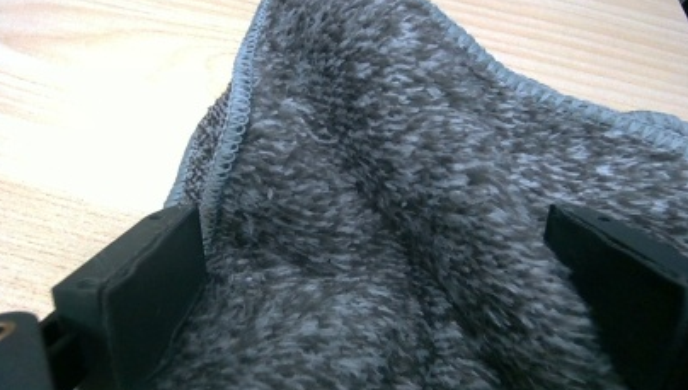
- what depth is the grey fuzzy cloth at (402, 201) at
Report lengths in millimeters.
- 89 millimeters
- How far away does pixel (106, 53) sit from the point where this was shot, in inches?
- 5.5 inches
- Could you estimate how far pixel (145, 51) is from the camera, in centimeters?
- 14.2 centimeters
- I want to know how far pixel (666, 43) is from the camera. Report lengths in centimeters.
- 19.3 centimeters
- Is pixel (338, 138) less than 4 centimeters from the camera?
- no
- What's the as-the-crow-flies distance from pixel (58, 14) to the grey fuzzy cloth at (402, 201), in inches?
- 6.3 inches
